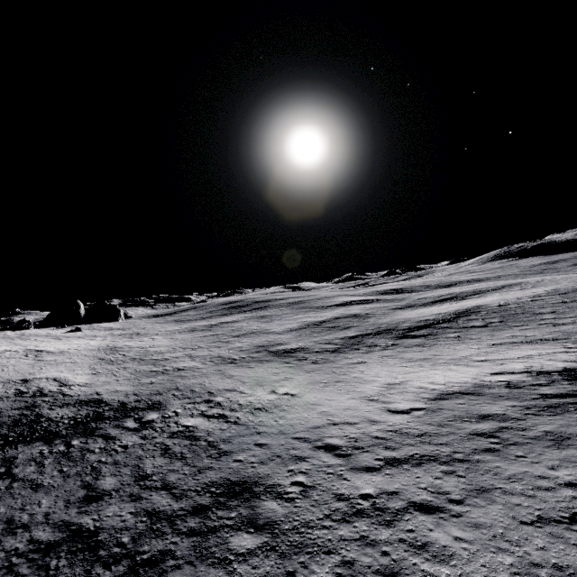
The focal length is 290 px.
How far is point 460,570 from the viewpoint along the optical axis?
7.07m

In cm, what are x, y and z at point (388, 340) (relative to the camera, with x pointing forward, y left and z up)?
(3134, -1082, -563)

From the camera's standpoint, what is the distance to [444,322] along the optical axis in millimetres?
33406

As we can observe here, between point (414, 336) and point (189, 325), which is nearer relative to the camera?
point (414, 336)

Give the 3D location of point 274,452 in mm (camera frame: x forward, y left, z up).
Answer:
(13562, 657, -7692)

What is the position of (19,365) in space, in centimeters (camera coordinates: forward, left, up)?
(3206, 2991, -857)

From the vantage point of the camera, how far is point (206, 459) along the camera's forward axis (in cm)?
1389

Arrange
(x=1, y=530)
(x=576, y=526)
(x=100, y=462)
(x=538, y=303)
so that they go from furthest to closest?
(x=538, y=303), (x=100, y=462), (x=1, y=530), (x=576, y=526)

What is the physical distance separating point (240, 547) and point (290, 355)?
21988 mm

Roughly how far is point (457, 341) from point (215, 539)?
25095 millimetres

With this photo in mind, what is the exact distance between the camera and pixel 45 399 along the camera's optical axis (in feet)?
78.1

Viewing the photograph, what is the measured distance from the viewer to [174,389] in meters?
24.2

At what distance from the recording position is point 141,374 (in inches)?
1147

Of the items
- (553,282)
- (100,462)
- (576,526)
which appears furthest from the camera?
(553,282)

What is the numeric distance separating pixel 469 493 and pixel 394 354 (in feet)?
57.1

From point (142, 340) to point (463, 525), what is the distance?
5324 centimetres

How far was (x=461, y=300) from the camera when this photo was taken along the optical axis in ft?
156

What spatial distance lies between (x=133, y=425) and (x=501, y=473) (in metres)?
19.5

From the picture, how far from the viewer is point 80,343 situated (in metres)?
49.1

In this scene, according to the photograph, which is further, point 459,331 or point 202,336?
point 202,336

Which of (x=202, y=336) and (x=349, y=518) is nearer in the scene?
(x=349, y=518)

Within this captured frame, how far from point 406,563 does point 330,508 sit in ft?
9.04

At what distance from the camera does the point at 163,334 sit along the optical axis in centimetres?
5800
